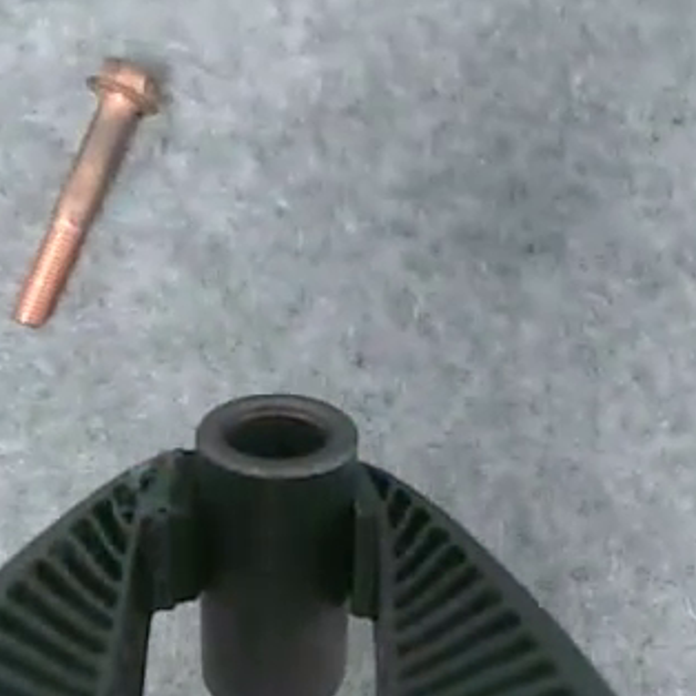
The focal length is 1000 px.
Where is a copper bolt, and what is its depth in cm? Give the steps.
Position in the image: (127, 96)
Edges: (18, 297), (136, 68)
Apparent size = sqrt((136 - 18)^2 + (297 - 68)^2) = 258 px
Physical size ≈ 6.9 cm
Distance from the camera = focal length * physical size / apparent size = 1000 * 6.9 / 258 = 26.7 cm
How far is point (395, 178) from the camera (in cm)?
28.2
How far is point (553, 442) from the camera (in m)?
0.274
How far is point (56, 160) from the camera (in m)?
0.280
